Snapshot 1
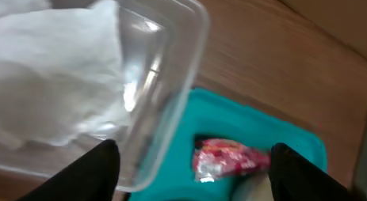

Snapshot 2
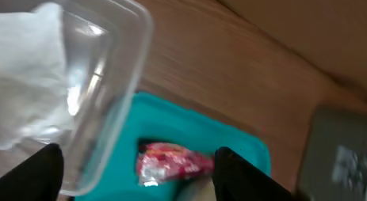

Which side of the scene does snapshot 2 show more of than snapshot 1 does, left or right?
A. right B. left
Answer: A. right
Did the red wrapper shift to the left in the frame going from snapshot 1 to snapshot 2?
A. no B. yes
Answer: B. yes
